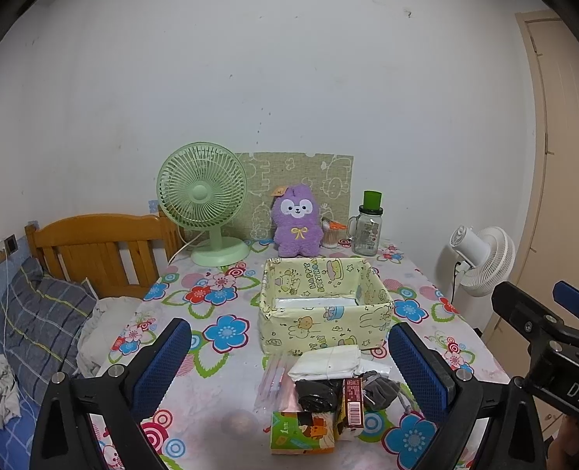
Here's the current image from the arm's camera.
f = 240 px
Estimate the camera's range to pixel (479, 316). (in inches) Round it. Answer in JSON.
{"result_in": 42}
Looking at this photo, what's the depth of pixel (119, 224) (inches)? Round it. Answer in JSON.
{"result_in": 28}
Please tell me the depth of pixel (261, 221) as seen from the camera. (in inches) Round it. Answer in JSON.
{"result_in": 31}
If you measured from the camera, would pixel (158, 297) or pixel (273, 431) be closer? Answer in JSON.
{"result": "pixel (273, 431)"}
Can you tell how far pixel (344, 297) is from the camera (inches)? Round it. Answer in JSON.
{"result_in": 18}
How far do you reckon pixel (326, 160) is from pixel (479, 316) (inches)? Round it. Answer in JSON.
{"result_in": 52}
How far does the camera sit from pixel (326, 160) (inches)? Round it. Answer in JSON.
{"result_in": 29}
